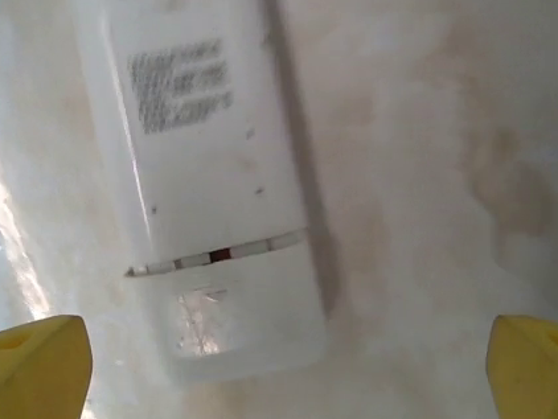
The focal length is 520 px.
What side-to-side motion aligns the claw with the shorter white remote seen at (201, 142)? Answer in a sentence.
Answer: The left-right offset of the shorter white remote seen at (201, 142) with respect to the end effector is 2.4 cm left.
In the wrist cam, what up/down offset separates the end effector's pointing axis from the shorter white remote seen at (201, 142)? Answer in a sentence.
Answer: In the eye-in-hand camera, the up/down gap between the gripper's aim and the shorter white remote seen at (201, 142) is 1.1 cm up.
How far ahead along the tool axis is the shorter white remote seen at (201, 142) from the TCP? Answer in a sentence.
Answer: Projected onto the approach axis, the distance from the fingertips to the shorter white remote seen at (201, 142) comes to 6.1 cm.
